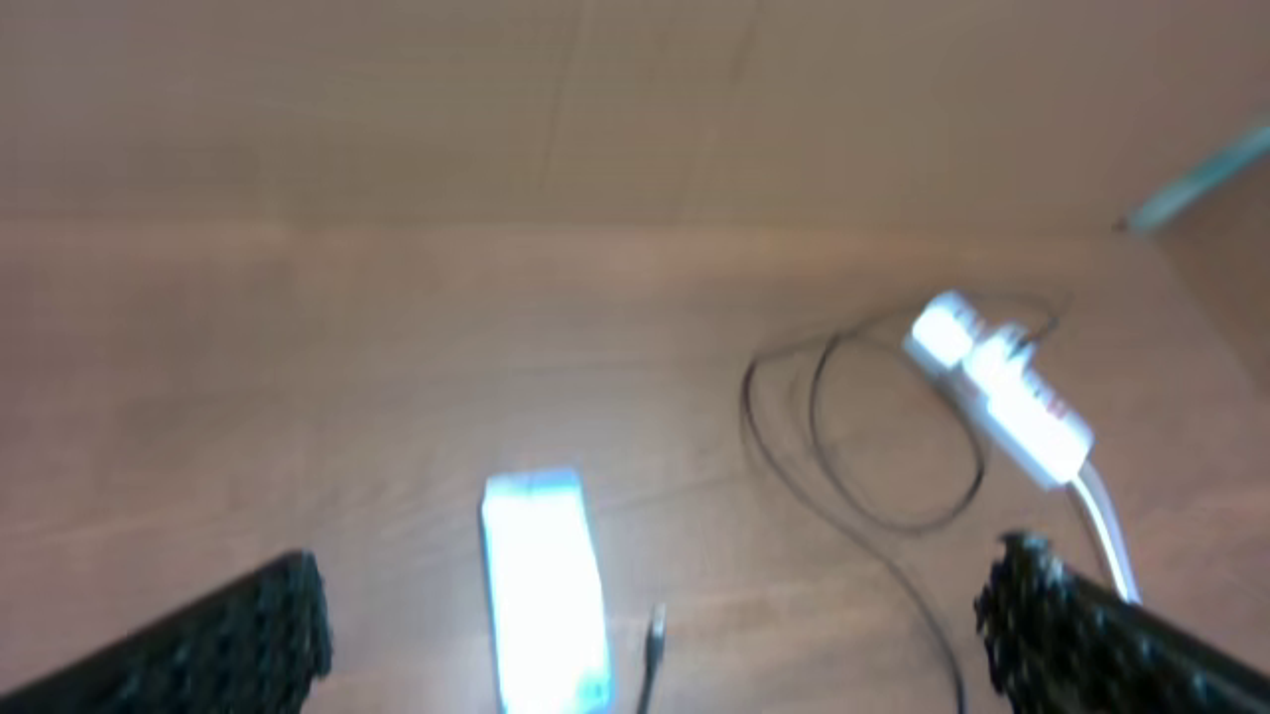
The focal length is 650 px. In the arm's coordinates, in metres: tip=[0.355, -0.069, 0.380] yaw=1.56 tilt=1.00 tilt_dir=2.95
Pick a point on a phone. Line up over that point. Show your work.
Phone: at (544, 594)
Where the gripper would land: (470, 688)
Gap right in the image ~ 0.043 m
Gap up in the image ~ 0.061 m
Image right, in the arm's axes = (cos(yaw), sin(yaw)) = (cos(1.56), sin(1.56)) = (0.011, 1.000)
Image up, in the arm's axes = (-sin(yaw), cos(yaw)) = (-1.000, 0.011)
Move = gap right * image right + gap up * image up = 0.043 * (0.011, 1.000) + 0.061 * (-1.000, 0.011) = (-0.061, 0.044) m
Target = tip + move = (0.355, -0.069) + (-0.061, 0.044) = (0.294, -0.025) m
Distance to move = sqrt((-0.061)**2 + 0.044**2) = 0.075 m
Lined up to begin with (within 0.02 m)? 0.075 >= 0.02, so no
